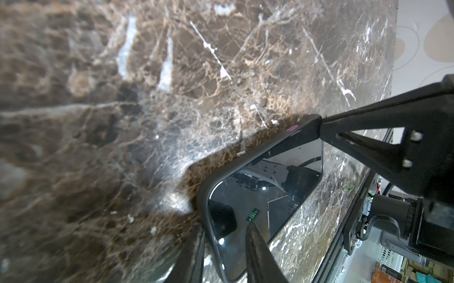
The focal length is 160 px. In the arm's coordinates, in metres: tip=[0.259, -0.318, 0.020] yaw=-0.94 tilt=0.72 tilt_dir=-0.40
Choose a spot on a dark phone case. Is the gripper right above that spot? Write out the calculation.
Dark phone case: pixel (245, 157)
Going straight down, the gripper lands at: (221, 231)
Error right in the image ≈ 0.019 m
Error up in the image ≈ 0.040 m
Image right, in the arm's axes = (cos(yaw), sin(yaw)) = (cos(-0.94), sin(-0.94)) = (0.590, -0.808)
Image up, in the arm's axes = (-sin(yaw), cos(yaw)) = (0.808, 0.590)
Move = error right × image right + error up × image up = 0.019 × (0.590, -0.808) + 0.040 × (0.808, 0.590) = (0.044, 0.008) m
Target = tip + move = (0.259, -0.318) + (0.044, 0.008) = (0.303, -0.310) m
Length of the move = √(0.044² + 0.008²) = 0.045 m
Lined up (within 0.02 m)? 0.045 ≥ 0.02, so no
